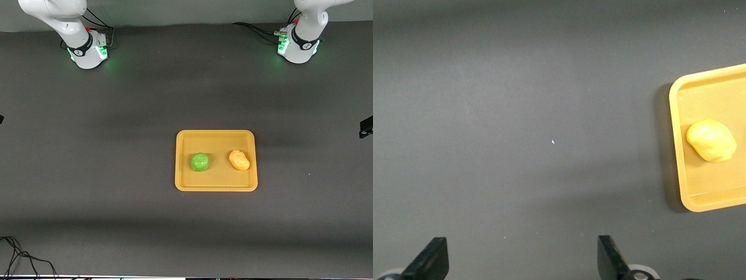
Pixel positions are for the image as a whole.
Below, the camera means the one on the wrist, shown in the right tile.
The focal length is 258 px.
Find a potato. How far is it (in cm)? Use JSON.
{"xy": [710, 140], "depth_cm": 46.0}
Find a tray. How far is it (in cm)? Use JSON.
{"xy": [680, 160], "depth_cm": 48.4}
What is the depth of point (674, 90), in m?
0.464
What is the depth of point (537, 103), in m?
0.492
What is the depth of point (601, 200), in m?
0.521
